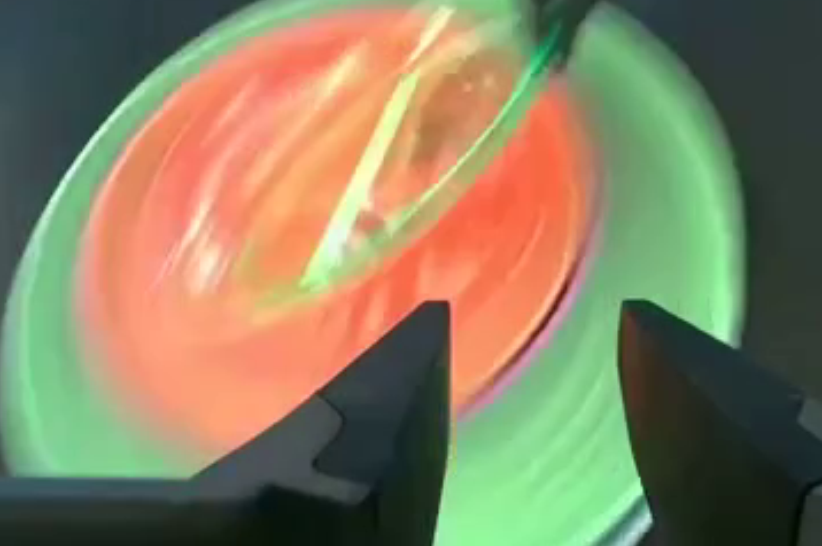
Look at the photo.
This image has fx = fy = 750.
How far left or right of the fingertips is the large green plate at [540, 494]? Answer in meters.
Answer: 0.014 right
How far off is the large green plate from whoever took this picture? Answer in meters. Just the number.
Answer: 0.235
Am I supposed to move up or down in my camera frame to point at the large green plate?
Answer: down
